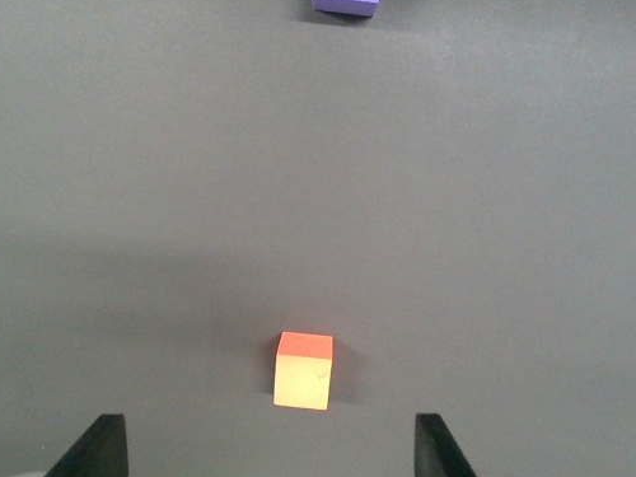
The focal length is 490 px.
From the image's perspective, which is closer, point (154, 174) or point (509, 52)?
point (509, 52)

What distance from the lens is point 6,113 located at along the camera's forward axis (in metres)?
0.537

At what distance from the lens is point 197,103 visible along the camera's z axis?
1.733ft

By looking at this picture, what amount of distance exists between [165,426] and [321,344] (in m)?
0.239

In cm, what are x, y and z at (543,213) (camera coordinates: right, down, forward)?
(24.2, -2.7, 54.1)

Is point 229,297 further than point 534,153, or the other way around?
point 229,297

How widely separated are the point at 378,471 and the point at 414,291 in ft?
0.792

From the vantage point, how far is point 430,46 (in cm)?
51.0

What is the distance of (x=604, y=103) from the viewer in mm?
515

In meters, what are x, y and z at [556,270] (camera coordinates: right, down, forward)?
(0.263, 0.035, 0.553)

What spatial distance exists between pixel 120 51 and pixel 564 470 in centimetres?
71.0

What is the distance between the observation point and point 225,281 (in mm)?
569

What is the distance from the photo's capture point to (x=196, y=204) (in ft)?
1.808

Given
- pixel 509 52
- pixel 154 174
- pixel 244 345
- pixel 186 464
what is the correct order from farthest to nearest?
1. pixel 186 464
2. pixel 244 345
3. pixel 154 174
4. pixel 509 52

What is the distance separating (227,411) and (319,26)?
45.9 centimetres

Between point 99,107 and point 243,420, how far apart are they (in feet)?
1.336

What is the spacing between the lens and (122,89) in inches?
20.77

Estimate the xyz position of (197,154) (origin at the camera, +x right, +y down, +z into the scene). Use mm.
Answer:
(-133, -92, 540)

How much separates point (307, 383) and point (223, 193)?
22.8 cm

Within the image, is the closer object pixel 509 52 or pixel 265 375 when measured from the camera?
pixel 509 52

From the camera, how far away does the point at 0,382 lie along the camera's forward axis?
1.995ft

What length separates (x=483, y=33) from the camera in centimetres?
50.5

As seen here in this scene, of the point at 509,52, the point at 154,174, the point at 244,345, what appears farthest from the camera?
the point at 244,345
